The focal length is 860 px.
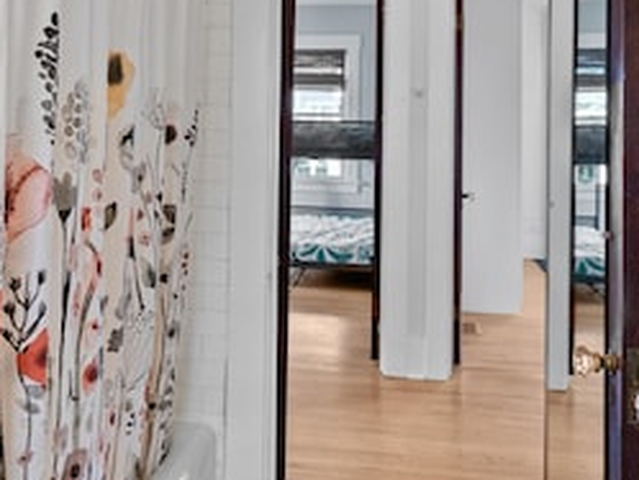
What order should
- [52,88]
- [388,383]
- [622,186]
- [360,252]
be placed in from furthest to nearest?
1. [360,252]
2. [388,383]
3. [622,186]
4. [52,88]

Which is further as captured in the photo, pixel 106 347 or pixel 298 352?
pixel 298 352

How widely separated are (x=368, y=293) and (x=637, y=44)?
5.25 metres

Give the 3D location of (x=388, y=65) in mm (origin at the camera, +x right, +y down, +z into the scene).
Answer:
(353, -921, 4497)

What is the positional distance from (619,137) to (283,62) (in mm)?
1290

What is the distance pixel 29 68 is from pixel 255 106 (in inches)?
45.7

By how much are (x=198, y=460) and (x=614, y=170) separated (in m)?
1.34

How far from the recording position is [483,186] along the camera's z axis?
5773 millimetres

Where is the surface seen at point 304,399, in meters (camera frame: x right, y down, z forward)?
(-0.10, 0.75, 4.30)

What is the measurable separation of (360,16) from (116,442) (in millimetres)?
6299

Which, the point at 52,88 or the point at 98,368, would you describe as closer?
the point at 52,88

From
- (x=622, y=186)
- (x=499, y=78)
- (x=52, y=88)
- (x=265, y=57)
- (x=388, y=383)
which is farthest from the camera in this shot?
(x=499, y=78)

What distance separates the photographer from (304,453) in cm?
362

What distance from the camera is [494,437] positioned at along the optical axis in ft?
12.8

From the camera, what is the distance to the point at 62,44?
1.43m

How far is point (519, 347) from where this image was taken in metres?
5.37

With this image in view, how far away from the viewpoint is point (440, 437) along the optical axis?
3.88 metres

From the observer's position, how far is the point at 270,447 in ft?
8.71

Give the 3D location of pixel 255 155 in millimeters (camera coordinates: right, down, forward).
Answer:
(-192, -251, 2496)

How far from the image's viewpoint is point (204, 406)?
2602 mm

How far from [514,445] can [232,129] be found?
2.04 metres

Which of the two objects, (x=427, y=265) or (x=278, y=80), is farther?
(x=427, y=265)

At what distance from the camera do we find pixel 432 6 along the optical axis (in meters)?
4.39
